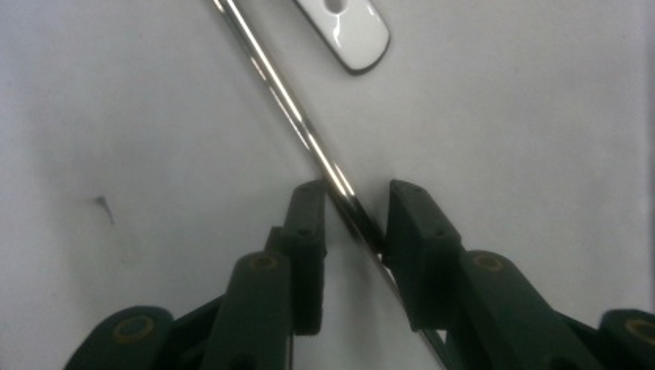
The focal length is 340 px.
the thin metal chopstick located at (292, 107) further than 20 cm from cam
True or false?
false
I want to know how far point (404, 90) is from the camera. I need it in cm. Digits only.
10.6
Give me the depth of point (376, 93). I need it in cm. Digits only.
10.6
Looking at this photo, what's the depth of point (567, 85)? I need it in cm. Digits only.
10.9
